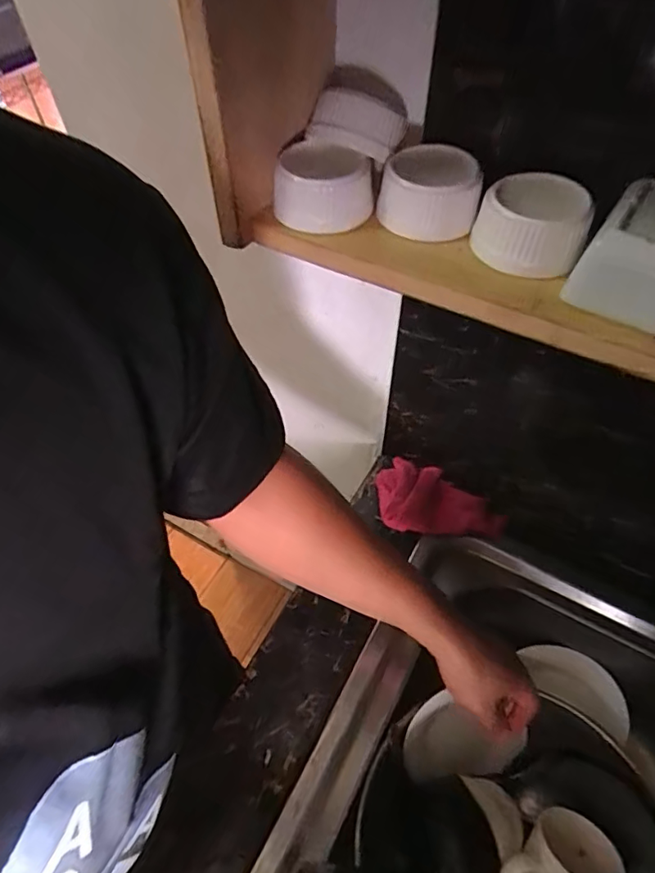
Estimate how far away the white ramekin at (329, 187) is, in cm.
34.8
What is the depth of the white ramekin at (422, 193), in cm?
34.3
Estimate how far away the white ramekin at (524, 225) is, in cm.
31.6
